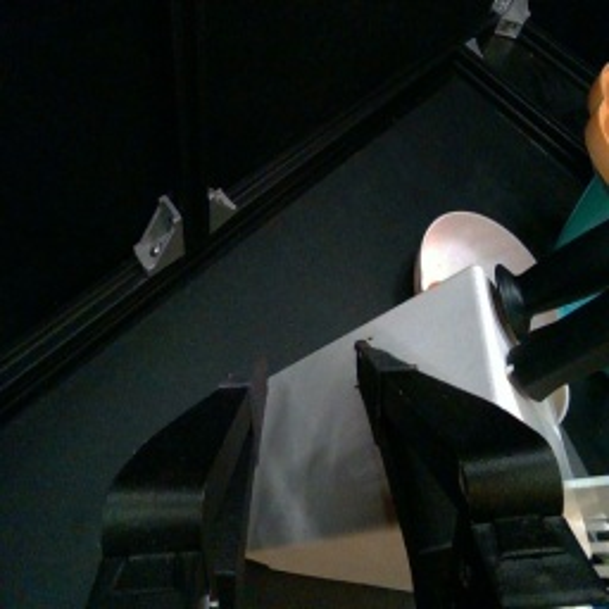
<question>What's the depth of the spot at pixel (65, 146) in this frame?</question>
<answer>176 millimeters</answer>
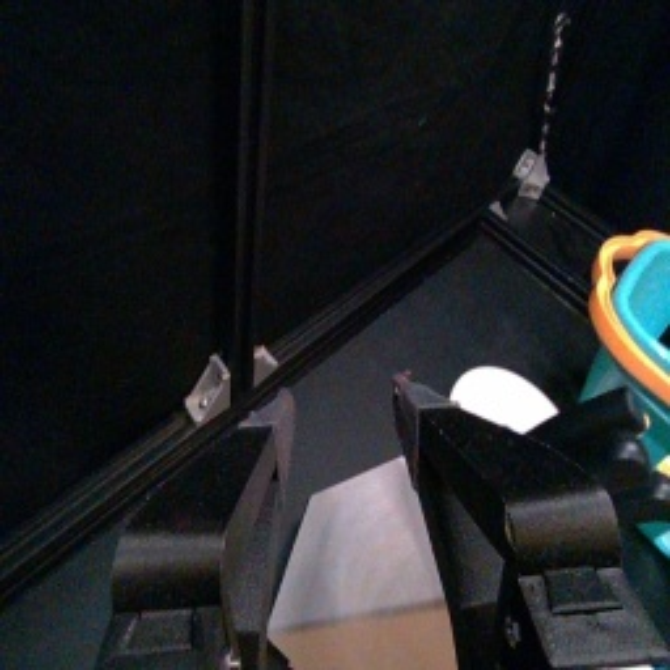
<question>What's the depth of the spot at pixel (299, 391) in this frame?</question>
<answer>343 millimeters</answer>
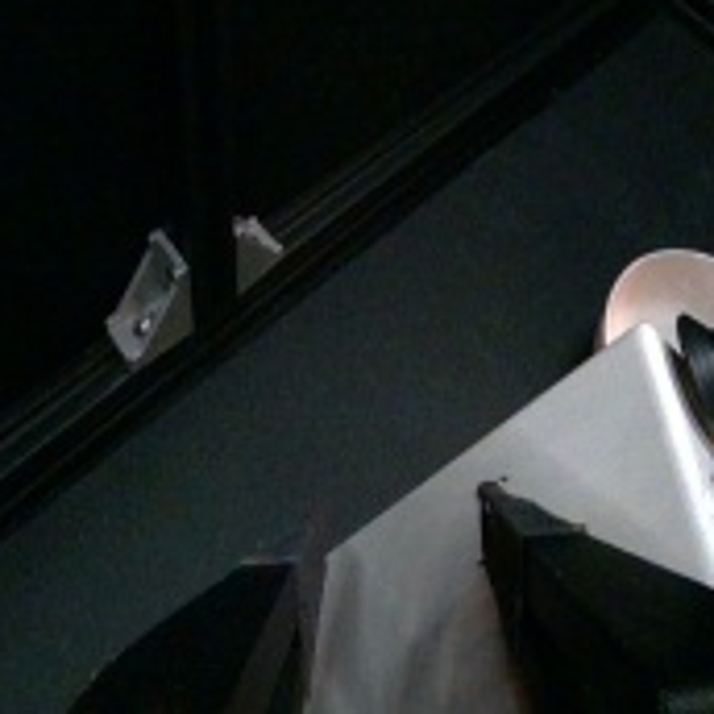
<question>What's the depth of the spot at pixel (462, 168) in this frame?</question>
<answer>352 millimeters</answer>
